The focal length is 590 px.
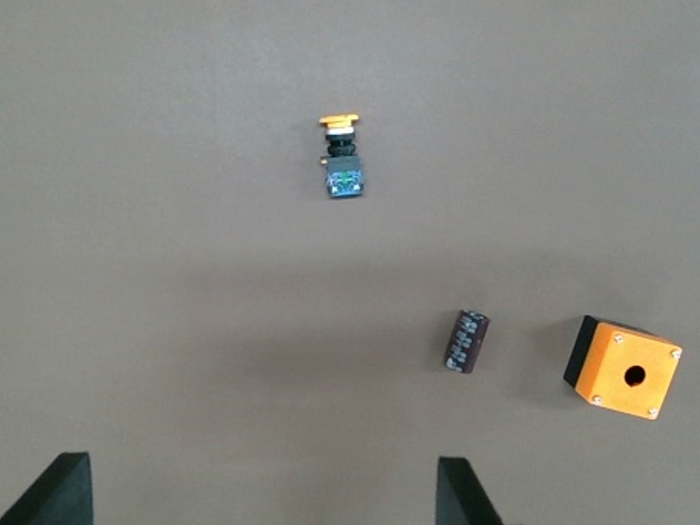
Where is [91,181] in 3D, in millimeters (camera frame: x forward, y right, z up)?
(596, -269, 84)

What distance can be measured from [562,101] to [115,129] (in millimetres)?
454

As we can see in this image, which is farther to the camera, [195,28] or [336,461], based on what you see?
[336,461]

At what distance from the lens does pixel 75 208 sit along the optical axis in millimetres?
600

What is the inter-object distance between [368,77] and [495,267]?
23.7 cm

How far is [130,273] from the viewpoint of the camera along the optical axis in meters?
0.615

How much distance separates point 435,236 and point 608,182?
0.608 feet

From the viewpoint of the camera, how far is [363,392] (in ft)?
2.142

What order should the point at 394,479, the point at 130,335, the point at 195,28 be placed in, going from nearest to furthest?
the point at 195,28
the point at 130,335
the point at 394,479

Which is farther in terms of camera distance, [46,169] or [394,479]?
[394,479]

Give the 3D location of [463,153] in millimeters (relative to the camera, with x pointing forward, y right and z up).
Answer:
(613, 115, 111)

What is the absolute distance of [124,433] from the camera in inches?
25.47

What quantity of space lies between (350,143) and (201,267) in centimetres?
20.2

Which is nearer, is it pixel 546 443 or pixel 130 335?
pixel 130 335

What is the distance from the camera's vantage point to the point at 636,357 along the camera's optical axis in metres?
0.597

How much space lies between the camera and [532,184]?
62.2 centimetres

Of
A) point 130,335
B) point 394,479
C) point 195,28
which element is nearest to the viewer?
point 195,28

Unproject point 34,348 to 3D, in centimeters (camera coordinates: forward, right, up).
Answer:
(62.4, -34.5, -9.4)

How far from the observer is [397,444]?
0.666 m

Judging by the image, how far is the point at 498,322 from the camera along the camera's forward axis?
647 mm

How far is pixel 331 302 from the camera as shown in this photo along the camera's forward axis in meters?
0.633

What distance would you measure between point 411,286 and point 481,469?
0.226 meters

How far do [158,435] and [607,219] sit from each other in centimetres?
53.7
